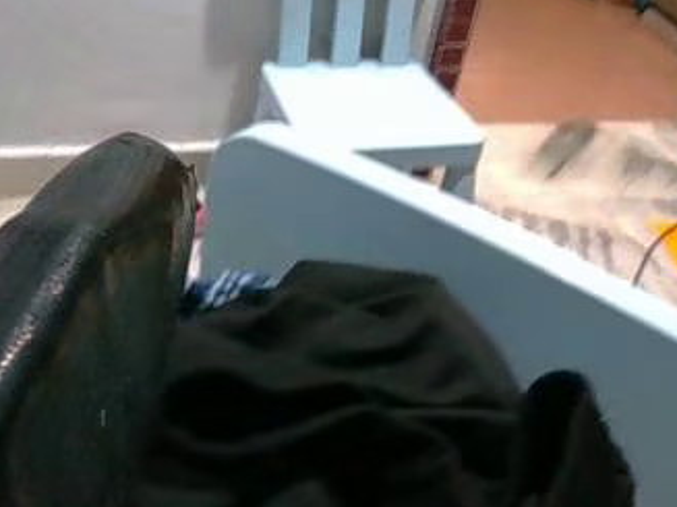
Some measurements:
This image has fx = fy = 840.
Guess how far pixel column 208, row 236 is from the lens. 55.0 centimeters.
distance from pixel column 297, row 56 to pixel column 537, row 292? About 96.6 centimeters, straight-line.
Looking at this photo, what's the depth of pixel column 489, row 437? Maybe 36.5 centimeters.
Depth reading at pixel column 537, row 292? It's roughly 44.4 centimeters from the lens.
Pixel column 297, row 56 is how far from the camera? About 133.5 centimeters from the camera.
What's the camera's distance to pixel column 288, row 94? Roughly 126.4 centimeters.
